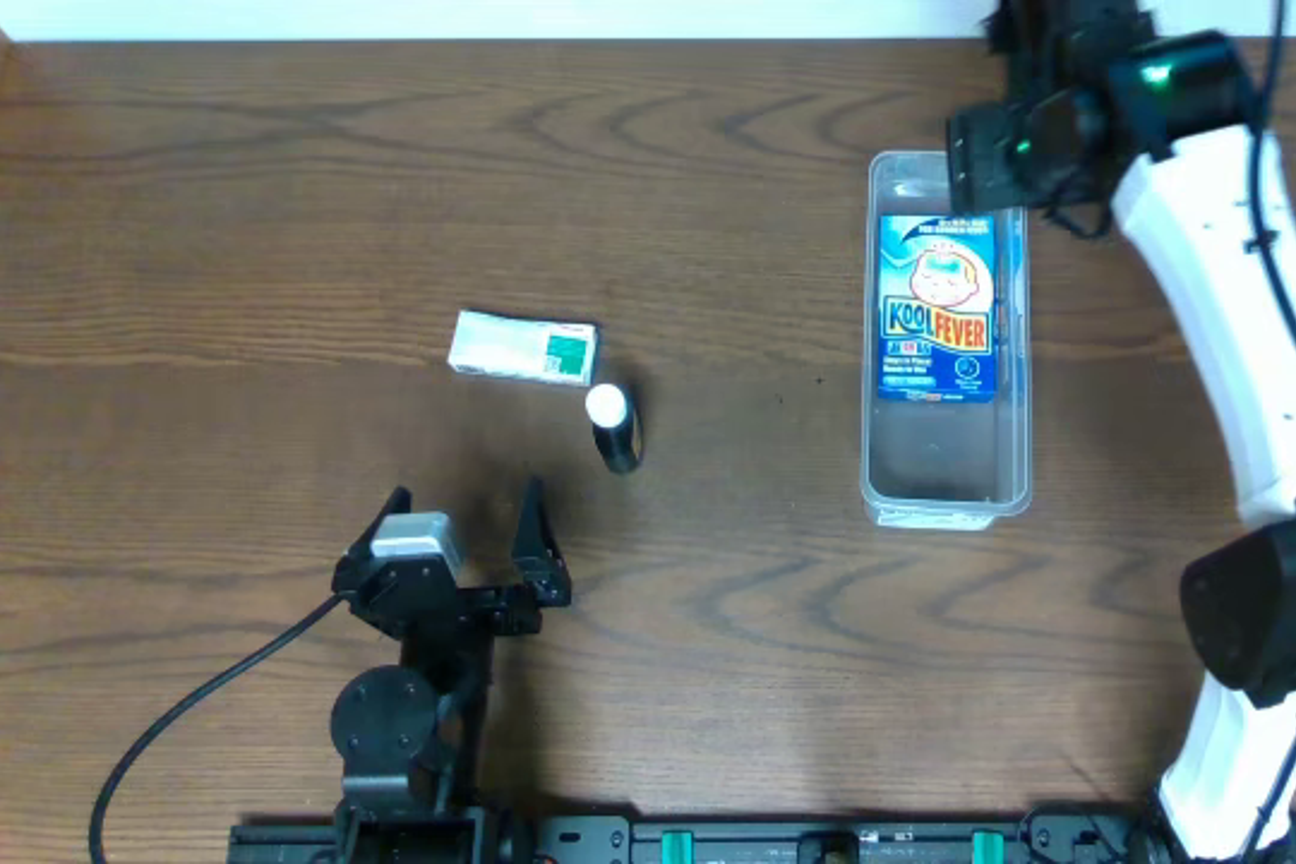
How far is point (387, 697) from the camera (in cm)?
59.4
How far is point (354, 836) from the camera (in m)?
0.638
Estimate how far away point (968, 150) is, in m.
0.693
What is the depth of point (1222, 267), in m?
0.490
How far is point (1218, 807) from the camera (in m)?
0.630
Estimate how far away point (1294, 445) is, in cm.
46.4
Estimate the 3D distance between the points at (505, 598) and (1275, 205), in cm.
48.2
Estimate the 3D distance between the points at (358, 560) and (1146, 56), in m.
0.545
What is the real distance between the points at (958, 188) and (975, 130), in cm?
4.2
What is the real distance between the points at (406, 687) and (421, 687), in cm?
0.8
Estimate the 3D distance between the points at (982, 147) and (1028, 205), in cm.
4.7
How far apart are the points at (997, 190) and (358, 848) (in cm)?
55.1
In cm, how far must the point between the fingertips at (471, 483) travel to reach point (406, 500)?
4.8
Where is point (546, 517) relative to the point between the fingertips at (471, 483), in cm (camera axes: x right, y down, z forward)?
5.4, 2.2, -1.0
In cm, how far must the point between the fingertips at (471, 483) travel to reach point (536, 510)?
6.4
